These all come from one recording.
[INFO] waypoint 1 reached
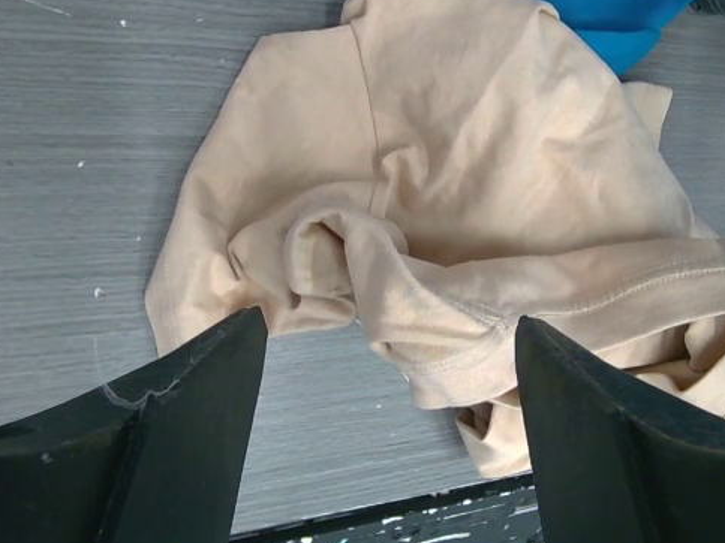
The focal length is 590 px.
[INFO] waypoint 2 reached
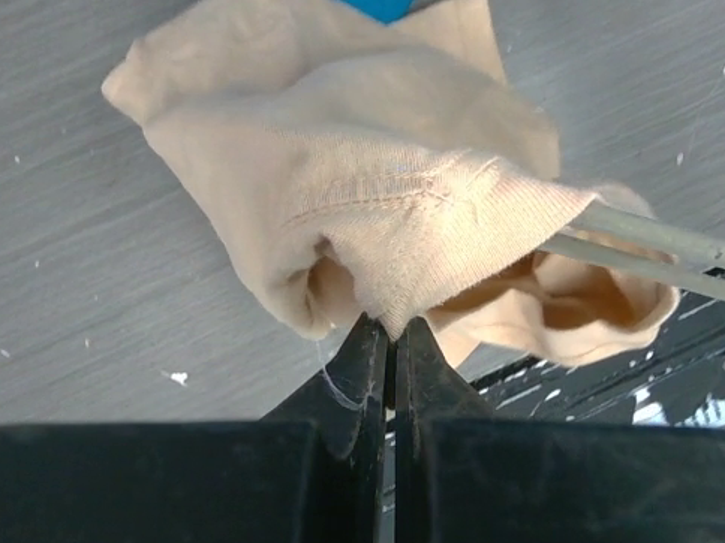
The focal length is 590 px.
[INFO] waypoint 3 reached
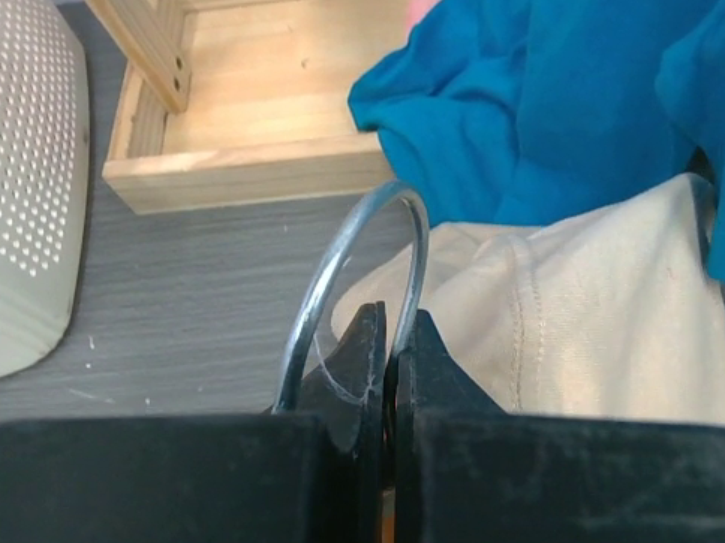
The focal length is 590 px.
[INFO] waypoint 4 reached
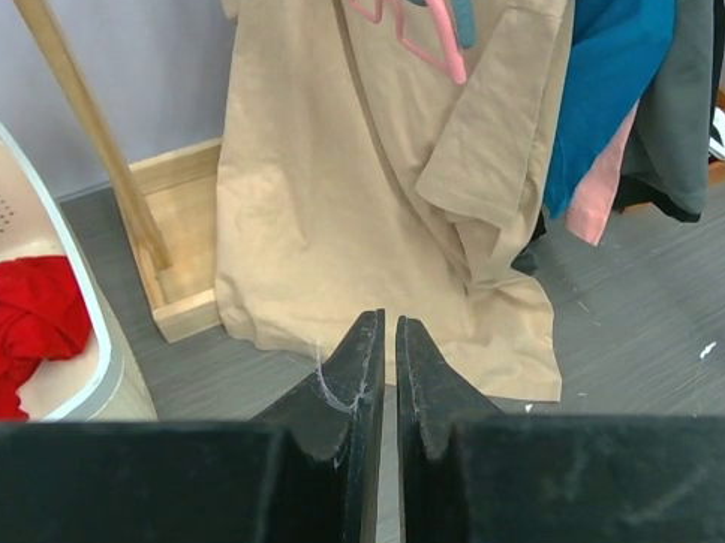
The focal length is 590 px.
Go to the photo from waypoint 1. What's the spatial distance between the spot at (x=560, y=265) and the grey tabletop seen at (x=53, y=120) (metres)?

0.261

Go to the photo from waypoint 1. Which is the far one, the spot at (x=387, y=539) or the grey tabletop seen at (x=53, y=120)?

spot at (x=387, y=539)

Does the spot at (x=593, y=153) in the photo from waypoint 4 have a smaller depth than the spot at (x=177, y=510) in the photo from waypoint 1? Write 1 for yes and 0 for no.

0

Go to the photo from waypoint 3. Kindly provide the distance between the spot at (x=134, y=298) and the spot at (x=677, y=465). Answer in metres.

0.454

